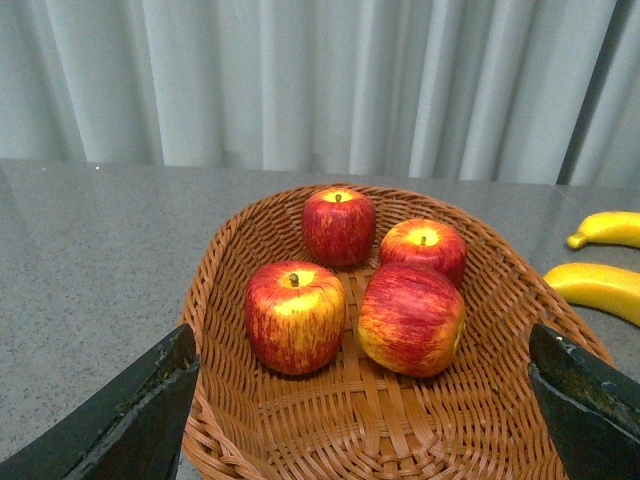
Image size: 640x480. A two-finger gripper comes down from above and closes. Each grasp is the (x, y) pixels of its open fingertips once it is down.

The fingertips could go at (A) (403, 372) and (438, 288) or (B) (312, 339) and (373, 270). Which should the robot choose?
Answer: A

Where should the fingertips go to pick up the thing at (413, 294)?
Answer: [[354, 303], [474, 335]]

